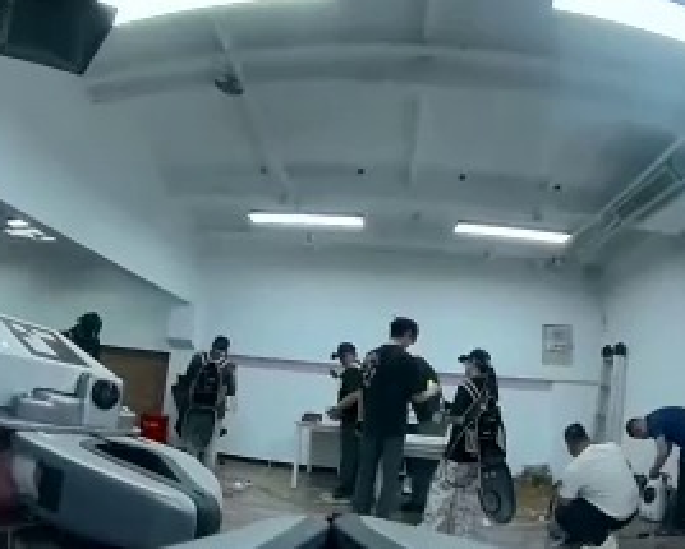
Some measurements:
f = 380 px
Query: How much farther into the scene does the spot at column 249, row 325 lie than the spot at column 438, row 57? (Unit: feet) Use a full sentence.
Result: The distance from the camera to the spot at column 249, row 325 exceeds that to the spot at column 438, row 57 by 8.5ft.
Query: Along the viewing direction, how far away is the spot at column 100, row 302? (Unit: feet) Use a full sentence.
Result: In camera coordinates, the spot at column 100, row 302 has a depth of 18.3ft.
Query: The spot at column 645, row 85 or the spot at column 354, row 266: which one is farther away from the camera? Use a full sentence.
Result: Between the spot at column 645, row 85 and the spot at column 354, row 266, the object deeper in the scene is the spot at column 354, row 266.
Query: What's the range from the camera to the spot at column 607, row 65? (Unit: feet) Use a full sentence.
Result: The camera is separated from the spot at column 607, row 65 by 8.4ft.
